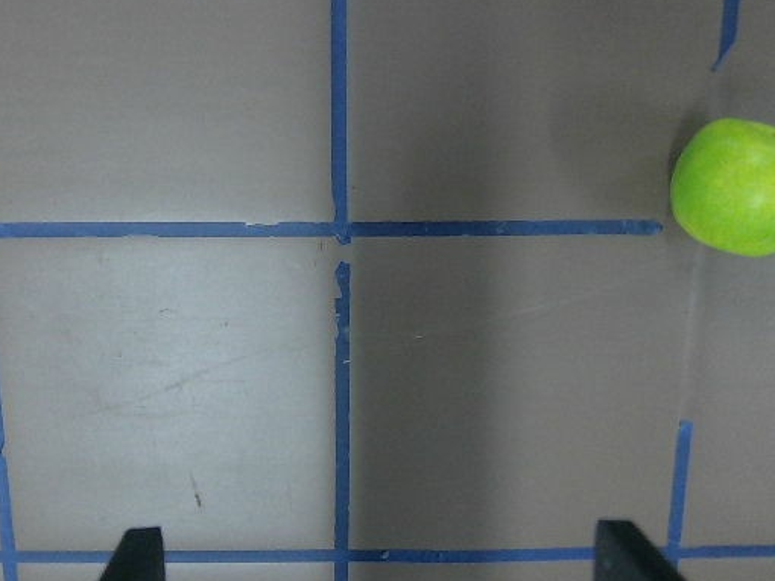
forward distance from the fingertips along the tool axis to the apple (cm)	25.4
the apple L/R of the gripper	right
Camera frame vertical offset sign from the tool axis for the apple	up
